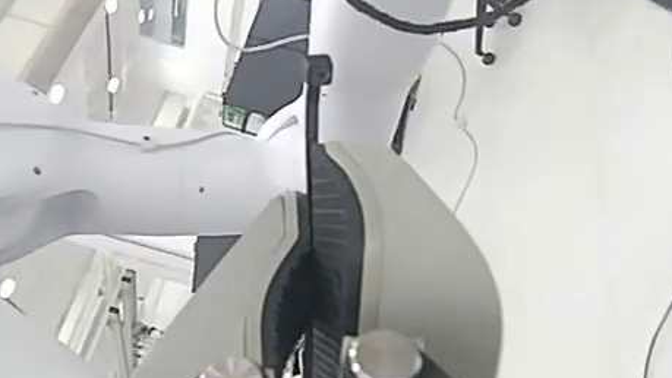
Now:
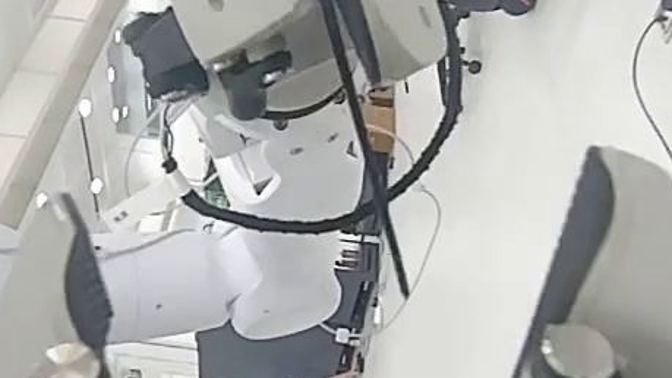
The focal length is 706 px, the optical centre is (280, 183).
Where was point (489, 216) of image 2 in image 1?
[504, 172]
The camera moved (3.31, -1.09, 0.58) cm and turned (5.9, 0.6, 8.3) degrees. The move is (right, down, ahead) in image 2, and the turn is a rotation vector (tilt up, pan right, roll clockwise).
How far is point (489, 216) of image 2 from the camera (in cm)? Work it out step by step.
In image 1: (504, 172)
Lens distortion: small
With the camera's turn undone = (504, 172) rotated by (-5.9, -0.6, -8.3) degrees = (498, 213)
Shift in x = 498 - 489 = 9 px, too small to triangulate
Estimated depth: about 264.6 cm
